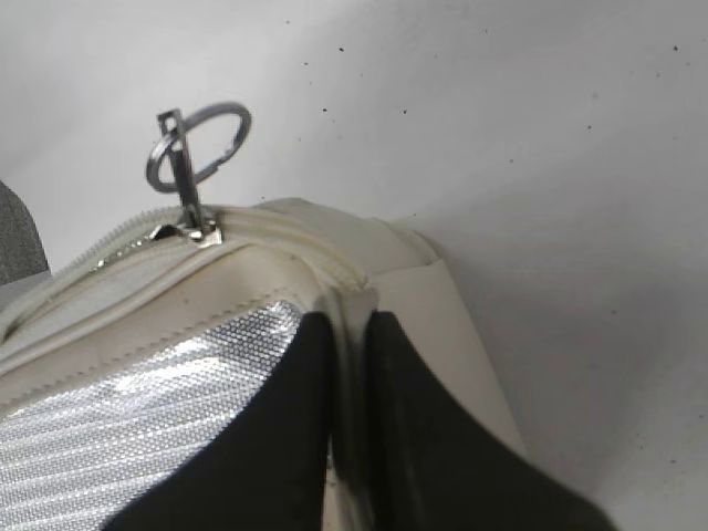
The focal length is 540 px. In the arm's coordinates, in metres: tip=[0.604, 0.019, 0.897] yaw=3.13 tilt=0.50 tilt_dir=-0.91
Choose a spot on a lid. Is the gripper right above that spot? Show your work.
Lid: at (352, 333)
Going straight down, the gripper lands at: (433, 292)
Offset right in the image: about 0.005 m (measured parallel to the ground, though from here the point appears left of the landing spot)
Offset up in the image: about 0.008 m (measured parallel to the ground, though from here the point appears below the landing spot)
Image right, in the arm's axes = (cos(yaw), sin(yaw)) = (cos(3.13), sin(3.13)) = (-1.000, 0.012)
Image up, in the arm's axes = (-sin(yaw), cos(yaw)) = (-0.012, -1.000)
Move = offset right * image right + offset up * image up = 0.005 * (-1.000, 0.012) + 0.008 * (-0.012, -1.000) = (-0.005, -0.008) m
Target = tip + move = (0.604, 0.019) + (-0.005, -0.008) = (0.599, 0.011) m
Length of the move = sqrt((-0.005)^2 + (-0.008)^2) = 0.009 m
Lined up (within 0.02 m)? 0.009 < 0.02, so yes
